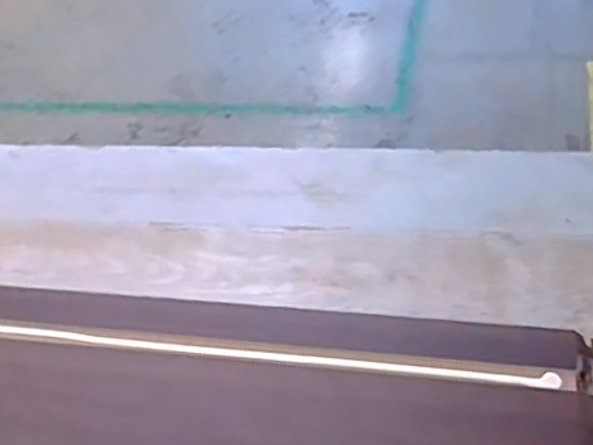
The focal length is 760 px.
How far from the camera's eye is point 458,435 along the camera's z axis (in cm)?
72.3

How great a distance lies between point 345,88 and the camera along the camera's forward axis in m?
2.818

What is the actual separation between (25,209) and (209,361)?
0.454 m

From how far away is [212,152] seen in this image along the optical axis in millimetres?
1161

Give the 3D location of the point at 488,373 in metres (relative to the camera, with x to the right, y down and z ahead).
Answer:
(0.199, 0.156, 0.774)

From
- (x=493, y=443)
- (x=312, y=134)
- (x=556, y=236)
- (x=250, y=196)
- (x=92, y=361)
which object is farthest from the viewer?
(x=312, y=134)

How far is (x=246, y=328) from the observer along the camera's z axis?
2.821 feet

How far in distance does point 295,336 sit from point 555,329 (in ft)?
0.944

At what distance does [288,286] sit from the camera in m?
0.936

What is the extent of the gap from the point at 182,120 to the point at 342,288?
74.87 inches

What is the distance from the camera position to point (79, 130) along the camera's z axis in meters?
2.740

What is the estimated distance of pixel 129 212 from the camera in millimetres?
1083

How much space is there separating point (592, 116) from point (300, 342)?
1962mm

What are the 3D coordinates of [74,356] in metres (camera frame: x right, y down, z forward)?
(-0.248, 0.150, 0.858)

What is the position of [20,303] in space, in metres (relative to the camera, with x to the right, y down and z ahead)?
(-0.342, 0.101, 0.956)

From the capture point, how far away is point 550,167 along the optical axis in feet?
3.399

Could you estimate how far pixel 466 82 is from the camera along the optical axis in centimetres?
275.0

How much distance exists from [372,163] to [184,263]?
0.307 m

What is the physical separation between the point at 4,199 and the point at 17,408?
0.415m

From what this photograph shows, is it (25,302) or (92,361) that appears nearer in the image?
(92,361)

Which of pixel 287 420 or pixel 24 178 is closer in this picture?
pixel 287 420

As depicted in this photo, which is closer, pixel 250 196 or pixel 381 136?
pixel 250 196

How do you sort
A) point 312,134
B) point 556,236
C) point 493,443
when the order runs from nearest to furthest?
point 493,443 < point 556,236 < point 312,134
